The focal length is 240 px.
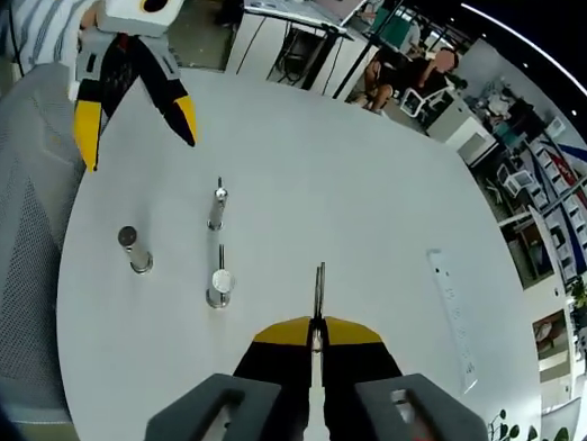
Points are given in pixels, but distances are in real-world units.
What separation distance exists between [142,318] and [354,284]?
0.262 metres

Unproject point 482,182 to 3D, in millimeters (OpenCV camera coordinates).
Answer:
(3350, -645, 3197)

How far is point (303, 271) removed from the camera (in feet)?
0.939

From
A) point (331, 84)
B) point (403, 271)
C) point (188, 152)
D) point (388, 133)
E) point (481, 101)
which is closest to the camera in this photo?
point (188, 152)

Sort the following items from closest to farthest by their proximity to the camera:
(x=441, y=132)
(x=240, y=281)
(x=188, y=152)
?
(x=240, y=281) < (x=188, y=152) < (x=441, y=132)

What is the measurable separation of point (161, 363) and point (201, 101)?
0.410 metres

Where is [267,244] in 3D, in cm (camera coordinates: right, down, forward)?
(-3.2, 2.9, 28.7)

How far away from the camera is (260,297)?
25.0 centimetres

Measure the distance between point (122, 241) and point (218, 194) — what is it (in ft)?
0.340

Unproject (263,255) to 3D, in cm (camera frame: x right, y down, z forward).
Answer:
(-3.5, 4.2, 27.7)

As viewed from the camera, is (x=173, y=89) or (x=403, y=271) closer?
(x=173, y=89)

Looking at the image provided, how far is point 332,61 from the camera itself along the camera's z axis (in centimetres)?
170.8

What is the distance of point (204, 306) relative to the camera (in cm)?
22.2

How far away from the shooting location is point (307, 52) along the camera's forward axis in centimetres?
208.9

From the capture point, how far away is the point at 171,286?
0.714 ft

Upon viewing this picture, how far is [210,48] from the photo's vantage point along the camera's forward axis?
1.998 metres

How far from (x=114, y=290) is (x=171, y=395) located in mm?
119

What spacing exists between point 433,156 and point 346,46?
5.111 feet

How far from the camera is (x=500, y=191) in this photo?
3011 mm

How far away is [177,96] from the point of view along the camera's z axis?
0.583 ft

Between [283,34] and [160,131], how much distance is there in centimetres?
175.8

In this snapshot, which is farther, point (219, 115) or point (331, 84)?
point (331, 84)

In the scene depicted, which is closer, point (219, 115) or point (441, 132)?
point (219, 115)
